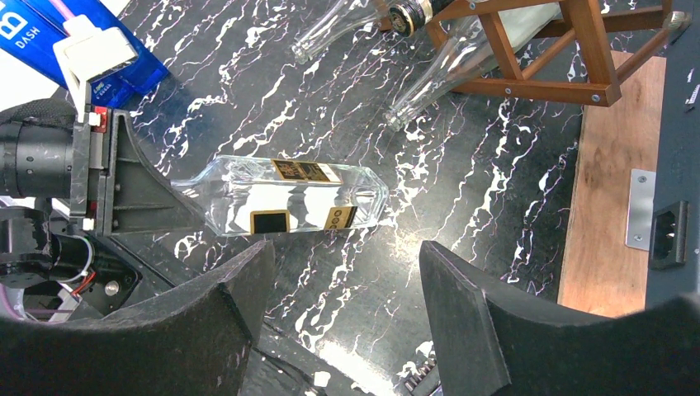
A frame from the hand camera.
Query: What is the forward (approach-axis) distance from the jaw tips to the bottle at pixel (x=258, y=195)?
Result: 142mm
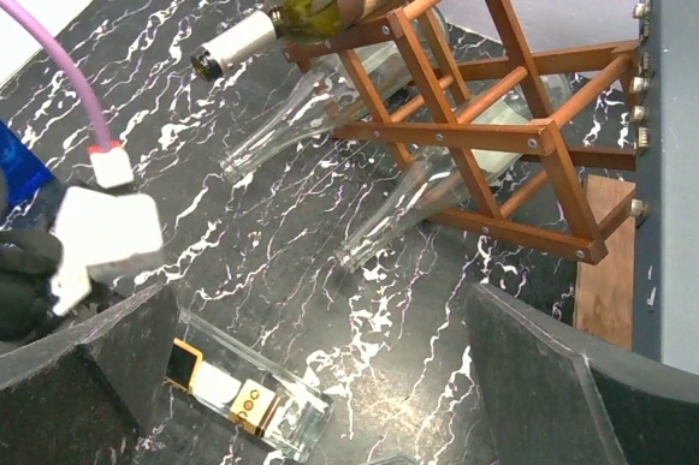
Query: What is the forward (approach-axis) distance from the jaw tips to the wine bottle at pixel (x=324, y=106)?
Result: 376mm
